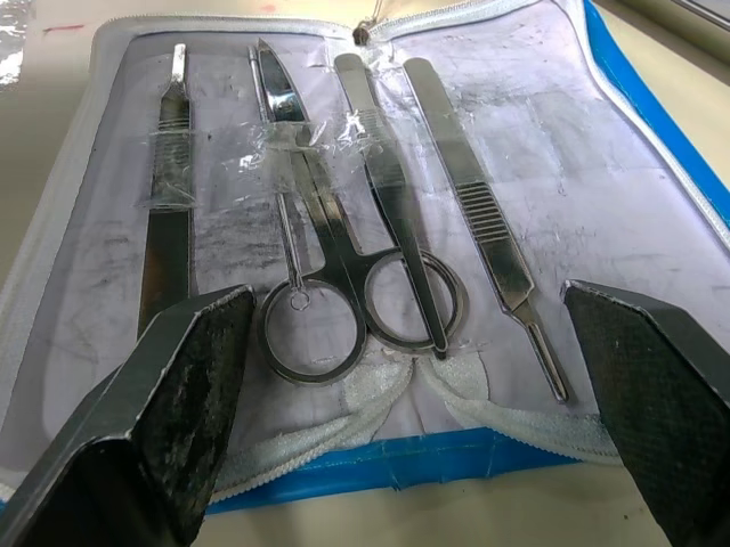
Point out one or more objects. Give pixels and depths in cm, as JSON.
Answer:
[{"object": "blue surgical instrument pack", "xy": [640, 127], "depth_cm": 13.4}]

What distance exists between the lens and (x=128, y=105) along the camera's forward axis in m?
0.13

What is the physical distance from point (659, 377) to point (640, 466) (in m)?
0.02

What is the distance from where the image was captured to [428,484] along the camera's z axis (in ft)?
0.27

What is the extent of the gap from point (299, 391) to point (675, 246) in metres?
0.10

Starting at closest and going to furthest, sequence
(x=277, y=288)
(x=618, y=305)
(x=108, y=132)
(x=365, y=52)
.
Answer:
1. (x=618, y=305)
2. (x=277, y=288)
3. (x=108, y=132)
4. (x=365, y=52)

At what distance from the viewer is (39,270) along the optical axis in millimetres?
99

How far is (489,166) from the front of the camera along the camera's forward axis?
0.12 metres

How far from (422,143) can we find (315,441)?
0.09 meters

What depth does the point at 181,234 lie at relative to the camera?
0.11 m

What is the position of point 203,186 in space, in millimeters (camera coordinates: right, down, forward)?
(-43, -22, 118)

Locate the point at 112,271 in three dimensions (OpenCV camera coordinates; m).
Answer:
(-0.058, 0.000, 0.102)

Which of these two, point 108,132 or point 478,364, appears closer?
point 478,364

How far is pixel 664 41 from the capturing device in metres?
0.18

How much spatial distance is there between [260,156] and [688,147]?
122 mm

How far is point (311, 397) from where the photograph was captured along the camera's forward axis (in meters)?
0.09

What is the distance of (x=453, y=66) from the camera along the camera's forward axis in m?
0.15

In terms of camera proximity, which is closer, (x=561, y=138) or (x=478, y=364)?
(x=478, y=364)
